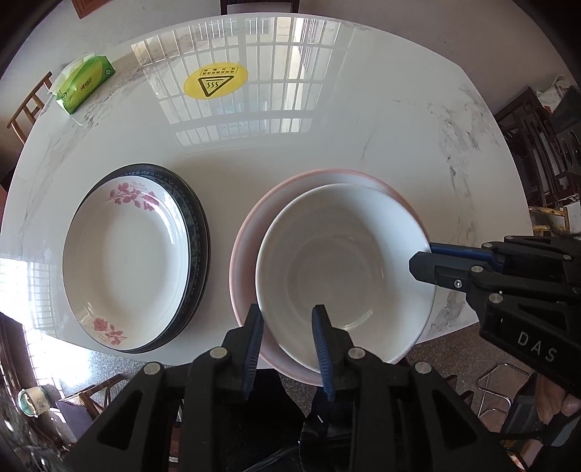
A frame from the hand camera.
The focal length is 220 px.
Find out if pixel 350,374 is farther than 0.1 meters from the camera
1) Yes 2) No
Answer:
2
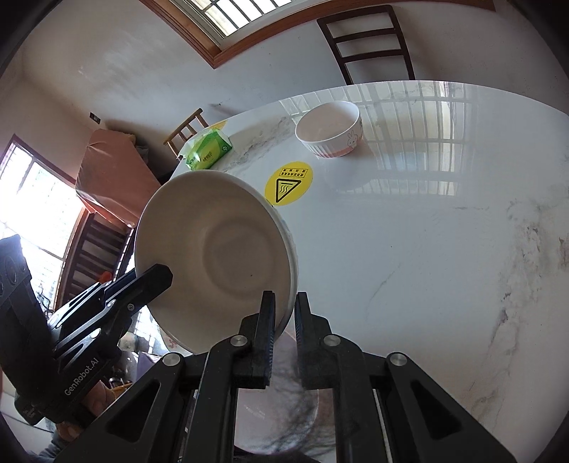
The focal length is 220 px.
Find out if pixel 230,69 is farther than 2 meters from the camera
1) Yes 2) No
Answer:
2
